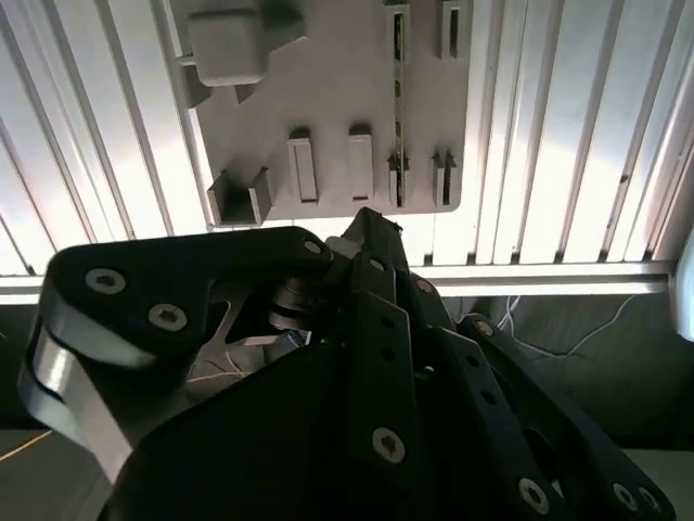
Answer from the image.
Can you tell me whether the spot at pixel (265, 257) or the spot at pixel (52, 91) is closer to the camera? the spot at pixel (265, 257)
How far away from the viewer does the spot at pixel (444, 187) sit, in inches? 13.4 in
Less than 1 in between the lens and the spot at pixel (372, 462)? nope
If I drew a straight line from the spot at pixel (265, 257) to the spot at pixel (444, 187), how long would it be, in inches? 10.4 in
